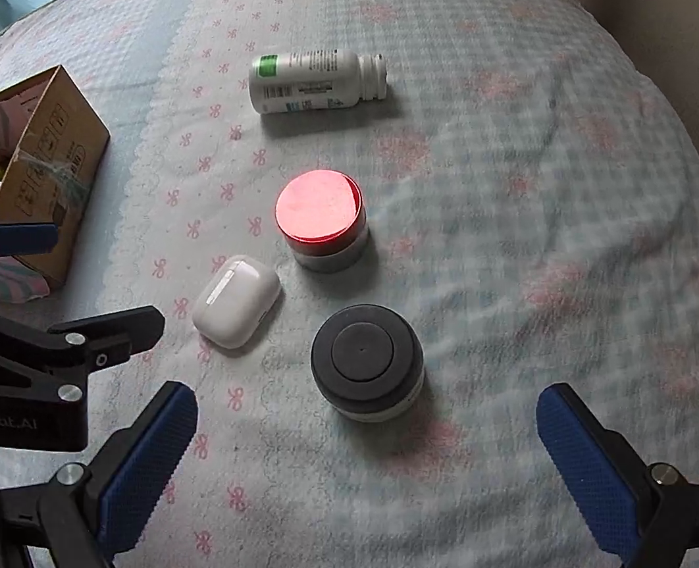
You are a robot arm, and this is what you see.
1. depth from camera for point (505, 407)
It's roughly 20.4 cm from the lens.
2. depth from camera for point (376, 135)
It's roughly 29.2 cm from the lens.
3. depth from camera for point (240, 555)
It's roughly 18.7 cm from the lens.
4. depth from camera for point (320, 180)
It's roughly 23.9 cm from the lens.
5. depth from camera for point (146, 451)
It's roughly 8.1 cm from the lens.
